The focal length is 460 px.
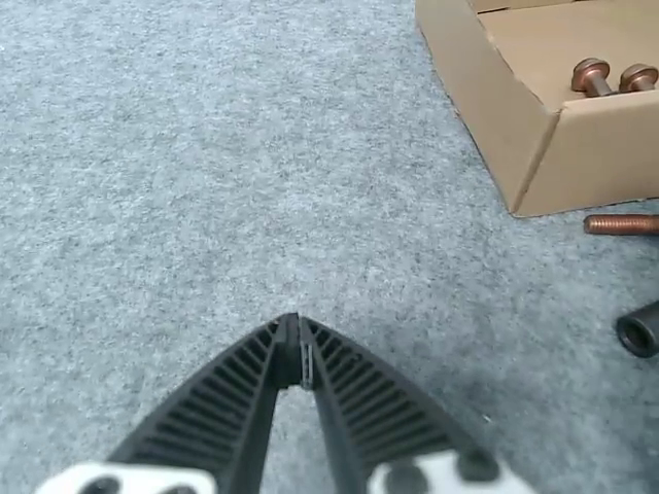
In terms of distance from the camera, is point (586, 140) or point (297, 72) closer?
point (586, 140)

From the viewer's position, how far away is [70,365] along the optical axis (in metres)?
0.195

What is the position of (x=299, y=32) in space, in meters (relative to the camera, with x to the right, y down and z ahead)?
(-0.020, -0.152, 0.329)

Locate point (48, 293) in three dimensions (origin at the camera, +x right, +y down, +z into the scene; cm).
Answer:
(-12.8, 2.1, 21.4)

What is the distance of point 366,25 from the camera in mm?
333

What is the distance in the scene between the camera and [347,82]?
11.67 inches

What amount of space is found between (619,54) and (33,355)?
1.227 ft

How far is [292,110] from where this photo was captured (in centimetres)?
28.2

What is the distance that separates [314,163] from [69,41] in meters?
0.216

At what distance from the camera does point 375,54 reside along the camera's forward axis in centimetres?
31.3

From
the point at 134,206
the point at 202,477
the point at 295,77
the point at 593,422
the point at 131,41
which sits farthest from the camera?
the point at 131,41

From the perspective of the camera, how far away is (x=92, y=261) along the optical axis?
0.223m

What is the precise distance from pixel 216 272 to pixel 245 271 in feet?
0.044

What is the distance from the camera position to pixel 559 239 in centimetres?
22.4

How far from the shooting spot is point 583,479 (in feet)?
0.545

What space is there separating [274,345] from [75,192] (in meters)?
0.188

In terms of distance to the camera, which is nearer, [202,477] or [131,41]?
[202,477]

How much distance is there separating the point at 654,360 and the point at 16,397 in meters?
0.259

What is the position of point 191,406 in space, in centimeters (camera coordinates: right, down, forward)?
(-2.7, 3.1, 9.3)

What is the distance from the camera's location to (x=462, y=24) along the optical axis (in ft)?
0.808

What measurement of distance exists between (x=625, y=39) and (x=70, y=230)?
0.362m

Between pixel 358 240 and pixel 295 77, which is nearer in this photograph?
pixel 358 240

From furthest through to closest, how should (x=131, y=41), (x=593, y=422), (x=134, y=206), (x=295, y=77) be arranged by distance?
(x=131, y=41)
(x=295, y=77)
(x=134, y=206)
(x=593, y=422)
